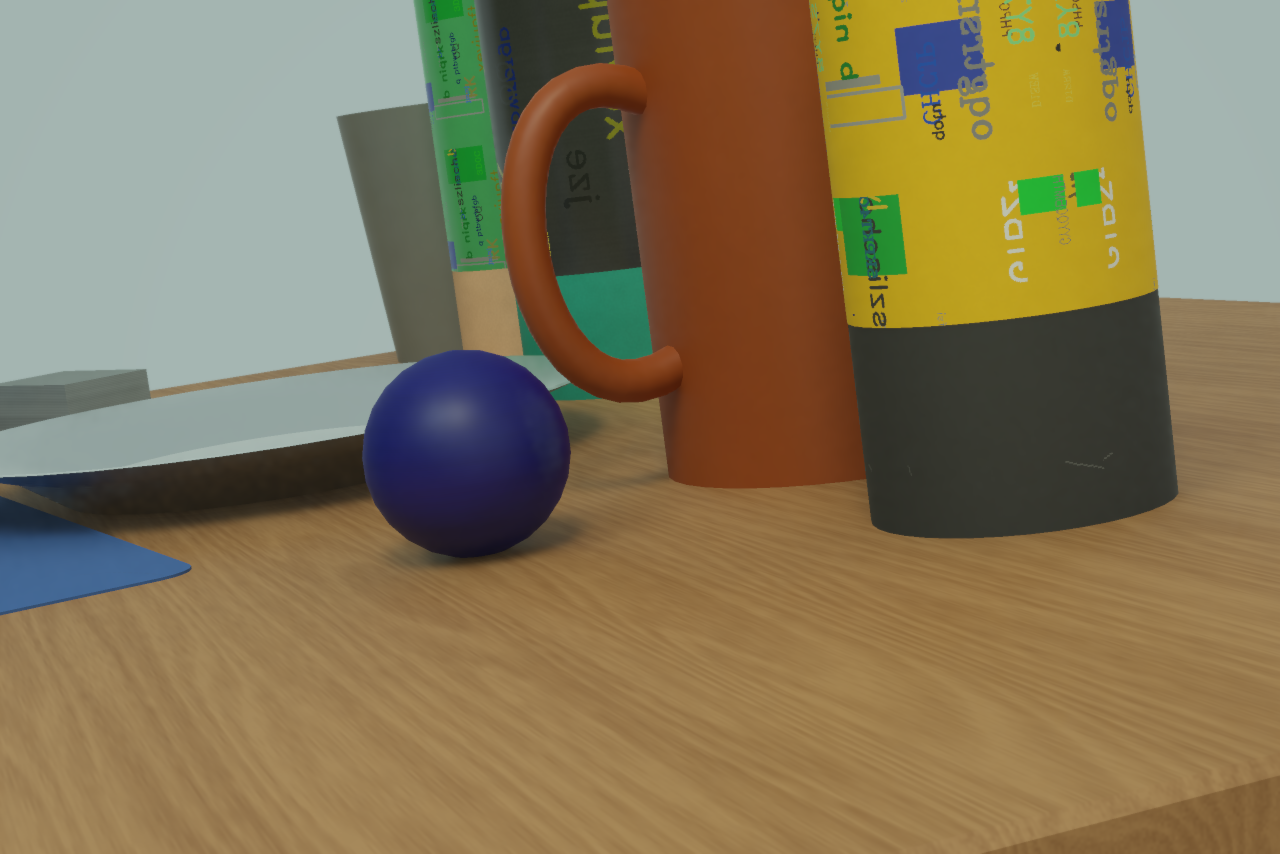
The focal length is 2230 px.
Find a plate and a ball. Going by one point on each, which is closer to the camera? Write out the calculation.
Plate: pixel (207, 435), depth ≈ 68.2 cm
Ball: pixel (466, 453), depth ≈ 43.7 cm
Depths: 43.7 < 68.2
Answer: ball
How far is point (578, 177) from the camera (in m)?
0.696
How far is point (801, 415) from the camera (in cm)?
49.2
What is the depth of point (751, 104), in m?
0.483
